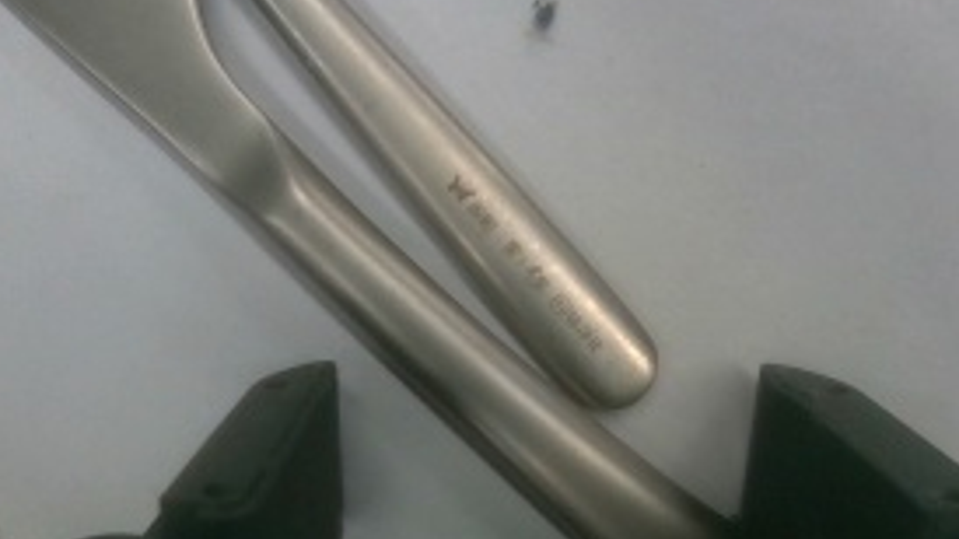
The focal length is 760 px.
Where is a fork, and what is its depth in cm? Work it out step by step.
Location: (467, 187)
Endpoints: (400, 195), (468, 134)
Span in the image = sqrt((468 - 400)^2 + (195 - 134)^2) = 91 px
Real span ≈ 1.3 cm
Depth = focal length * real span / span in the image = 760 * 1.3 / 91 = 10.9 cm
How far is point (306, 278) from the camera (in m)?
0.107
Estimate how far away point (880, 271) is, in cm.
10.7
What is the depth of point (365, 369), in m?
0.108
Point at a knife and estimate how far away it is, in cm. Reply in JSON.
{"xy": [488, 400], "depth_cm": 10.8}
